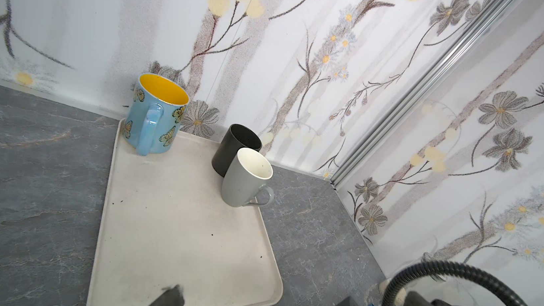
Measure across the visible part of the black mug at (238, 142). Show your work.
True span ≈ 11.9 cm
Edge pixels: (211, 162), (253, 132)
Span in pixels = √((253 - 211)² + (162 - 132)²) = 52 px
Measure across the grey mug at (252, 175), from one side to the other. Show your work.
True span ≈ 9.4 cm
Edge pixels: (224, 177), (271, 175)
Span in pixels = √((271 - 224)² + (177 - 175)²) = 47 px
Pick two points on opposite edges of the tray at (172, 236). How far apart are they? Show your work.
True span ≈ 27.8 cm
Edge pixels: (100, 228), (274, 258)
Span in pixels = √((274 - 100)² + (258 - 228)²) = 177 px
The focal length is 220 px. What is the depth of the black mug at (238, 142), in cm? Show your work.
Depth = focal length × true span / span in pixels = 220 × 11.9 / 52 = 50.3 cm
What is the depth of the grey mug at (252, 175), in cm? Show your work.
Depth = focal length × true span / span in pixels = 220 × 9.4 / 47 = 44.0 cm
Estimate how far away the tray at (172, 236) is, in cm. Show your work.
Depth = focal length × true span / span in pixels = 220 × 27.8 / 177 = 34.6 cm
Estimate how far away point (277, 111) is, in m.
0.641
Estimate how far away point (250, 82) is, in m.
0.552
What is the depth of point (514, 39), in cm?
61.8
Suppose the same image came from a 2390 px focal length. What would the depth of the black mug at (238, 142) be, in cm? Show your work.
Depth = focal length × true span / span in pixels = 2390 × 11.9 / 52 = 546.9 cm
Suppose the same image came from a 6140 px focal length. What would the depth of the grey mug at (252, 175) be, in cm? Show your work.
Depth = focal length × true span / span in pixels = 6140 × 9.4 / 47 = 1228.0 cm
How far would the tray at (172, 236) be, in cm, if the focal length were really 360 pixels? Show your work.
Depth = focal length × true span / span in pixels = 360 × 27.8 / 177 = 56.5 cm
